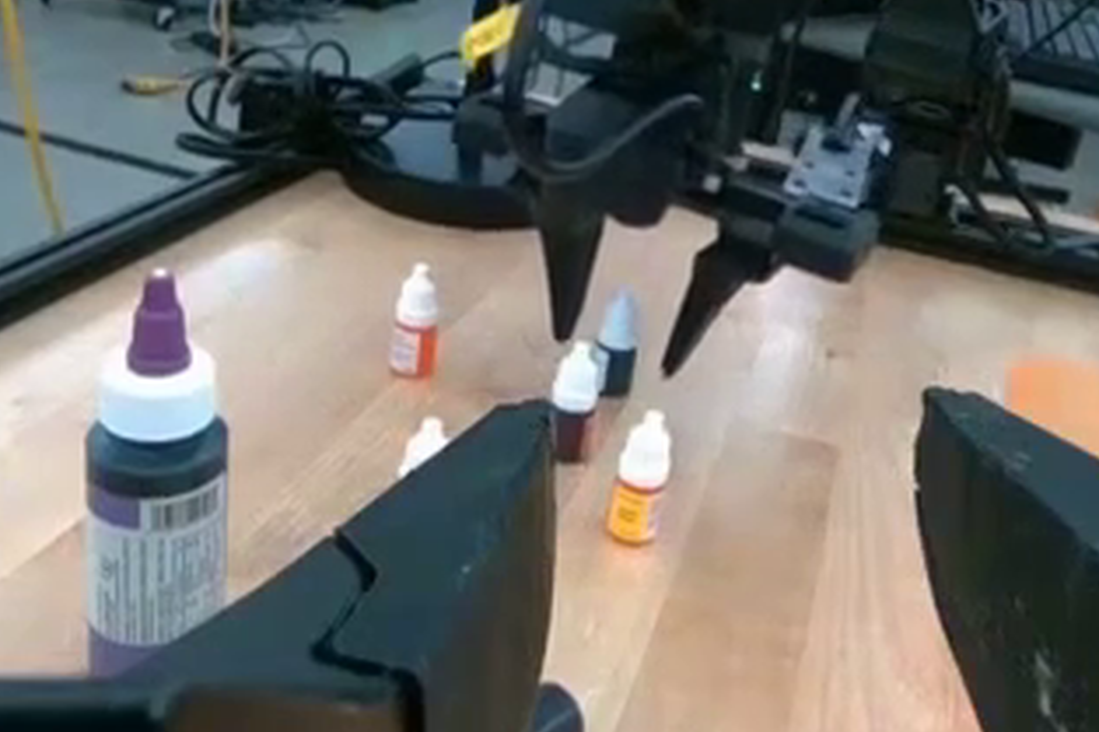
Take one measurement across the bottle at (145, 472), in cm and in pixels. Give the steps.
Real span ≈ 3.2 cm
Edge pixels: (89, 472), (225, 472)
Span in pixels = 225 − 89 = 136 px
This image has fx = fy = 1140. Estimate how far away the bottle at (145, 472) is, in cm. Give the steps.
Distance = focal length × real span / span in pixels = 1140 × 3.2 / 136 = 26.8 cm
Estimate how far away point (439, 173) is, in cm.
67.7
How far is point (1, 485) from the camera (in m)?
0.381
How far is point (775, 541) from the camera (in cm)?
41.8
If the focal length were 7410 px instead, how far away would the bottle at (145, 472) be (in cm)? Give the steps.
Distance = focal length × real span / span in pixels = 7410 × 3.2 / 136 = 174.4 cm
